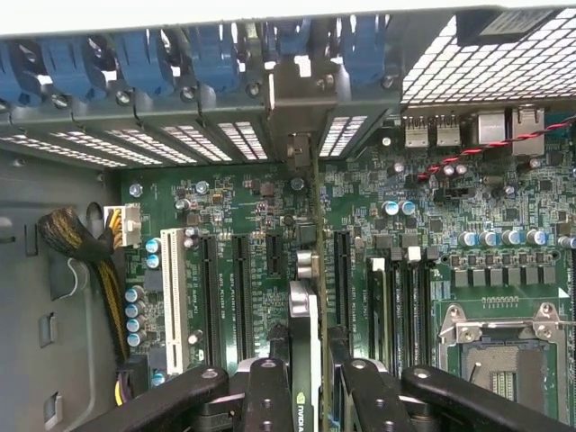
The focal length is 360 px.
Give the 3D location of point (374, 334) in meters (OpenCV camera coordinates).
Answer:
(0.054, 0.070, 0.217)

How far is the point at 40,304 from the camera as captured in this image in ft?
0.527

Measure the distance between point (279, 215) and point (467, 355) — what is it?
0.468ft

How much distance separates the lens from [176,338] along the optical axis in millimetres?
210

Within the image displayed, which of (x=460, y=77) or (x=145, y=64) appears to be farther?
(x=460, y=77)

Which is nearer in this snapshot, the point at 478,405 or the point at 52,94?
the point at 478,405

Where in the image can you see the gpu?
[304, 328]

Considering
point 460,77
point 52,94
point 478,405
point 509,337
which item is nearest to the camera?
point 478,405

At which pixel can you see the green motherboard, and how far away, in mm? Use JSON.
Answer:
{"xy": [432, 225], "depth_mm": 216}

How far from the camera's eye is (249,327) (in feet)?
0.720

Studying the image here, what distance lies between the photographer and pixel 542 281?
21.0 cm

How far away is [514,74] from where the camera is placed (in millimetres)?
143

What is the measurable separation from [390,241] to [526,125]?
94 mm

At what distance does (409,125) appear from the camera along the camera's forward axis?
19.9cm

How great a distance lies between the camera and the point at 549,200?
0.701 feet

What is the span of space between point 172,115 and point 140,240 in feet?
0.422

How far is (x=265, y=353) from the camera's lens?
22.0 centimetres

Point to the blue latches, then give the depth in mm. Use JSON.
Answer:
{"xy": [211, 49], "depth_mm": 95}

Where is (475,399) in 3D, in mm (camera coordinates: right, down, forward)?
(47, 44, 87)

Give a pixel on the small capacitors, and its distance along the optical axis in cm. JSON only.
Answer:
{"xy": [136, 310], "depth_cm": 21.6}

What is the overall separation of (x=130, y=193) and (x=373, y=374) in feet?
0.603
